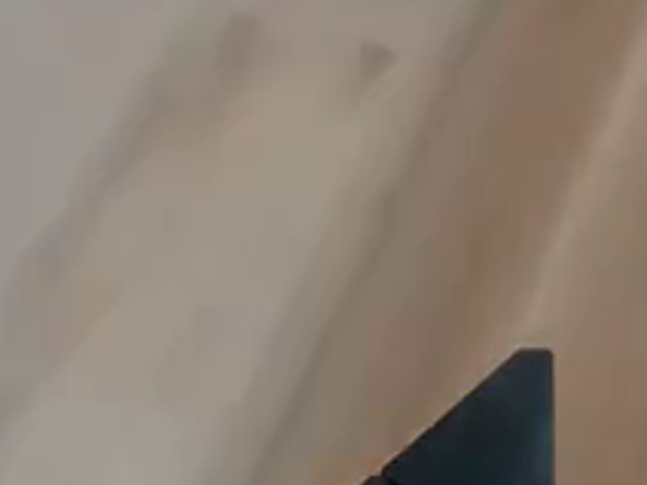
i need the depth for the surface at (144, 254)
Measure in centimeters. 20.0 cm.
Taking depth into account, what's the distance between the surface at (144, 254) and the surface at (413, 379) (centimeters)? 5.6 cm.
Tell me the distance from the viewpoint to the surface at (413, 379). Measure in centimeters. 19.3 cm.
